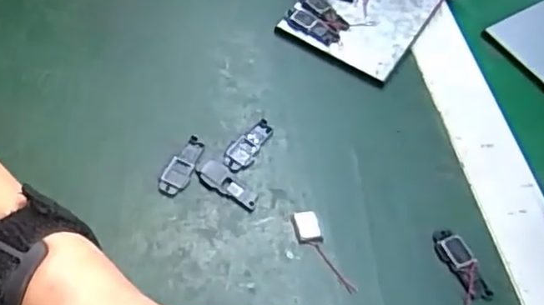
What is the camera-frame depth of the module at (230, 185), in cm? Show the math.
Opposite edges: (199, 166), (256, 203)
Actual span parallel to the image plane ≈ 3.9 cm
Span in pixels = √((256 - 199)² + (203 - 166)²) = 68 px
Focal length ≈ 610 px
Distance from the camera = focal length · actual span / span in pixels = 610 · 3.9 / 68 = 35.0 cm
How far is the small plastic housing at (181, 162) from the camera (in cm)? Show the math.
Opposite edges: (202, 142), (163, 194)
Actual span parallel to the image plane ≈ 3.7 cm
Span in pixels = √((202 - 163)² + (194 - 142)²) = 65 px
Distance from the camera = focal length · actual span / span in pixels = 610 · 3.7 / 65 = 34.7 cm
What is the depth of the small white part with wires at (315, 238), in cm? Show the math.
Opposite edges: (304, 211), (349, 293)
Actual span parallel to the image plane ≈ 5.0 cm
Span in pixels = √((349 - 304)² + (293 - 211)²) = 94 px
Distance from the camera = focal length · actual span / span in pixels = 610 · 5.0 / 94 = 32.4 cm
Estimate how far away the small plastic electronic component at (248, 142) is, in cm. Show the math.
Opposite edges: (226, 166), (272, 128)
Actual span parallel to the image plane ≈ 3.6 cm
Span in pixels = √((272 - 226)² + (166 - 128)²) = 60 px
Distance from the camera = focal length · actual span / span in pixels = 610 · 3.6 / 60 = 36.6 cm
